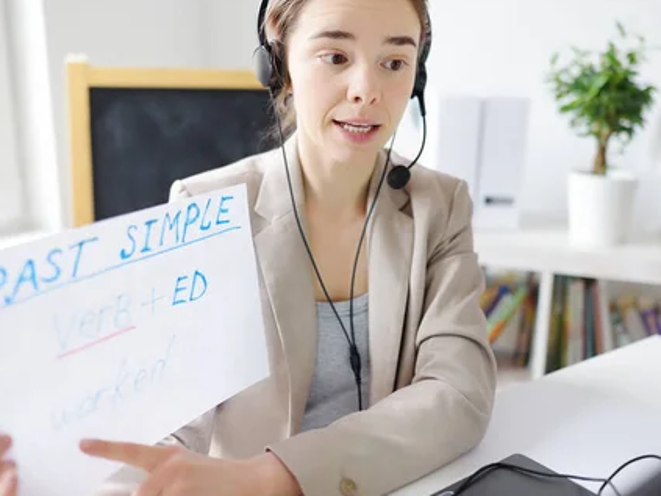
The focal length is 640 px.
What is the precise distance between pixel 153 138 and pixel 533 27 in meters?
1.08

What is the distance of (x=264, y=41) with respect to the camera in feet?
3.01

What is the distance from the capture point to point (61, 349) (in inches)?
20.1

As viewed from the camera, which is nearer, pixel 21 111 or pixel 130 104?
pixel 130 104

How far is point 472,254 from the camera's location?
0.95 m

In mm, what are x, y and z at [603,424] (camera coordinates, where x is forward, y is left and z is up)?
(807, -355, -229)

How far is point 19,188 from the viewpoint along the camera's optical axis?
1721 millimetres

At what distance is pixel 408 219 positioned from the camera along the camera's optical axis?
936mm

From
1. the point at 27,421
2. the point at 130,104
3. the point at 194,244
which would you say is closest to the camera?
the point at 27,421

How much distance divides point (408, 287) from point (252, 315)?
0.30m

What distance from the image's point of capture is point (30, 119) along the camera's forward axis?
1.69m

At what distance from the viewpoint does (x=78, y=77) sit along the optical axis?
136cm

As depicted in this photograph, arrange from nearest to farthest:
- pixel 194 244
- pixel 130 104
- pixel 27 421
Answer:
pixel 27 421
pixel 194 244
pixel 130 104

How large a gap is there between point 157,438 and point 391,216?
1.56ft

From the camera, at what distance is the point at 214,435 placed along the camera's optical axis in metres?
0.88

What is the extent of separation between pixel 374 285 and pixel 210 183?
272 millimetres

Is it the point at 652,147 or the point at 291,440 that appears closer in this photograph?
the point at 291,440

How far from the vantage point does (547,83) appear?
67.3 inches

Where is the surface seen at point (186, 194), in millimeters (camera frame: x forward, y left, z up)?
(885, 196, 73)

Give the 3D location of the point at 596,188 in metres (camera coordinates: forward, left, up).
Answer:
(1.45, -0.62, 0.14)

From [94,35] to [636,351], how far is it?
1533 millimetres

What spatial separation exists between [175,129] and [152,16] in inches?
26.2

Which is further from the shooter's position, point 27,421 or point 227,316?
point 227,316
